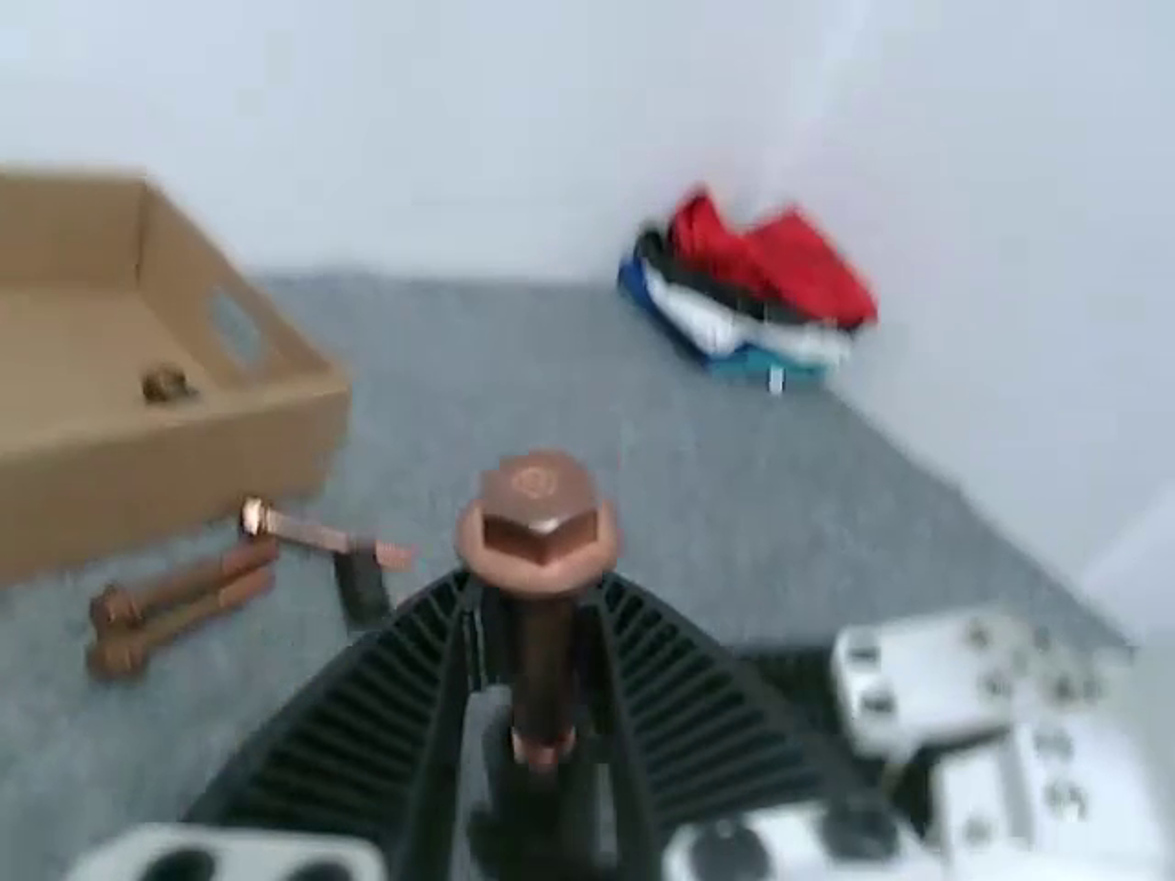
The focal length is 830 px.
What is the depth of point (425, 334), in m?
0.547
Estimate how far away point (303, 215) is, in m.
0.524
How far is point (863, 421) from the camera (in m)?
0.713
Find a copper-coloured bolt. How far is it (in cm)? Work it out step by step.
Pixel: (123, 604)
Edge pixels: (90, 614), (275, 556)
Apparent size = √((275 − 90)² + (614 − 556)²) = 194 px
Real size ≈ 7.0 cm
Distance = focal length × real size / apparent size = 830 × 7.0 / 194 = 29.9 cm
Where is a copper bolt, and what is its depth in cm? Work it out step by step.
Pixel: (120, 656)
Edge pixels: (89, 669), (266, 590)
Apparent size = √((266 − 89)² + (669 − 590)²) = 194 px
Real size ≈ 6.8 cm
Distance = focal length × real size / apparent size = 830 × 6.8 / 194 = 29.1 cm
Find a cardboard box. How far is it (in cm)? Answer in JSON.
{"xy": [116, 289], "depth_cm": 44.2}
